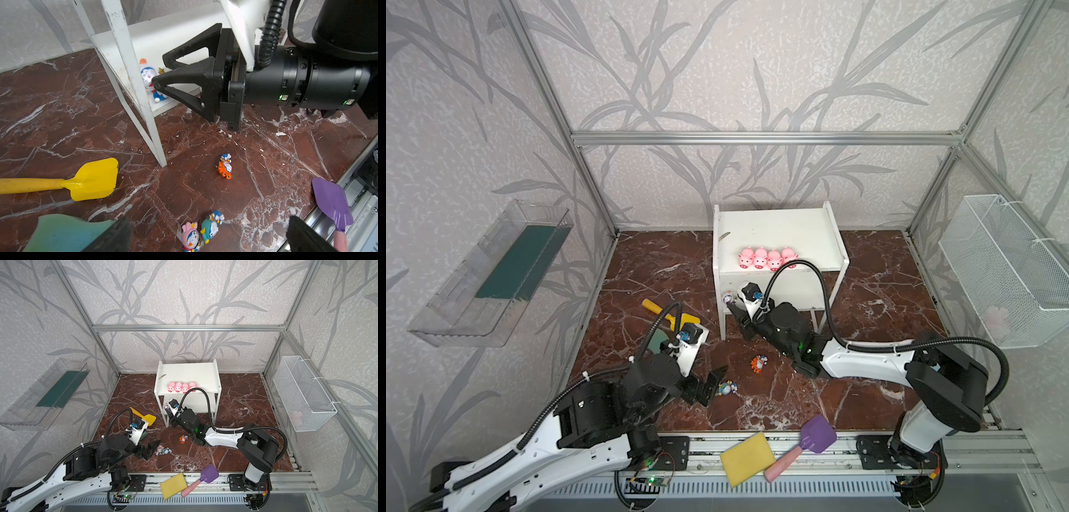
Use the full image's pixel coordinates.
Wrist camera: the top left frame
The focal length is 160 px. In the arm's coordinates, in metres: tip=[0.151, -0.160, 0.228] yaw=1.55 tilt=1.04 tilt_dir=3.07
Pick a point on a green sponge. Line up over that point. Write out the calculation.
Green sponge: at (60, 237)
Going straight down, the gripper lands at: (196, 238)
Error right in the picture ≈ -0.203 m
Error up in the picture ≈ 0.001 m
Picture right, in the arm's axes = (cos(yaw), sin(yaw)) = (cos(1.55), sin(1.55)) = (0.021, 1.000)
Picture up, in the arm's axes = (-sin(yaw), cos(yaw)) = (-1.000, 0.021)
Move = error right × picture right + error up × picture up = -0.203 × (0.021, 1.000) + 0.001 × (-1.000, 0.021) = (-0.005, -0.203) m
New position = tip + move = (0.151, -0.160) + (-0.005, -0.203) = (0.146, -0.363) m
Length of the move = √((-0.005)² + (-0.203)²) = 0.203 m
Already lined up (within 0.02 m)? 0.203 ≥ 0.02, so no
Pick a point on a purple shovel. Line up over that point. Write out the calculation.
Purple shovel: at (333, 205)
Going straight down, the gripper lands at: (196, 238)
Error right in the picture ≈ 0.261 m
Error up in the picture ≈ 0.049 m
Picture right, in the arm's axes = (cos(yaw), sin(yaw)) = (cos(1.55), sin(1.55)) = (0.021, 1.000)
Picture up, in the arm's axes = (-sin(yaw), cos(yaw)) = (-1.000, 0.021)
Move = error right × picture right + error up × picture up = 0.261 × (0.021, 1.000) + 0.049 × (-1.000, 0.021) = (-0.044, 0.262) m
New position = tip + move = (0.151, -0.160) + (-0.044, 0.262) = (0.107, 0.102) m
Length of the move = √((-0.044)² + 0.262²) = 0.266 m
Already lined up (within 0.02 m)? 0.266 ≥ 0.02, so no
